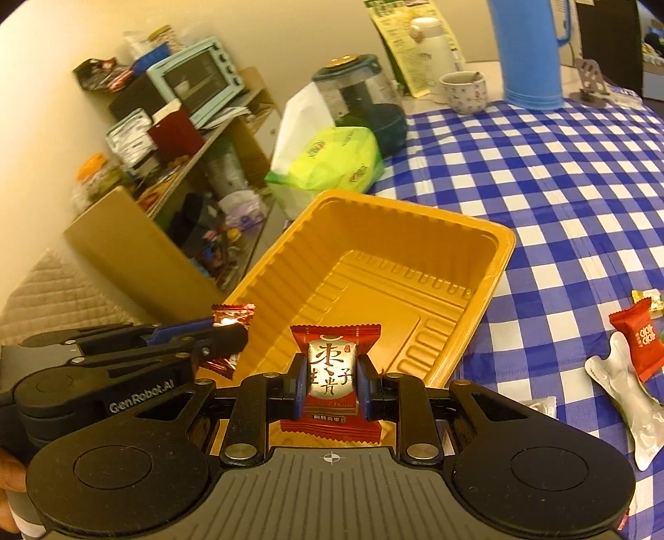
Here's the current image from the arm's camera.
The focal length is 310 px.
* **true distance the silver label at (330, 376) to pixel (296, 464) (millimetres):** 78
* **camera distance difference the blue-checked desk at (560, 200) vs the silver label at (330, 376) (millimetres):** 152
* **camera-nearest of pixel (519, 282) and pixel (215, 342):** pixel (215, 342)
* **pixel (69, 310) → the blue-checked desk at (560, 200) length (millimetres):** 1027
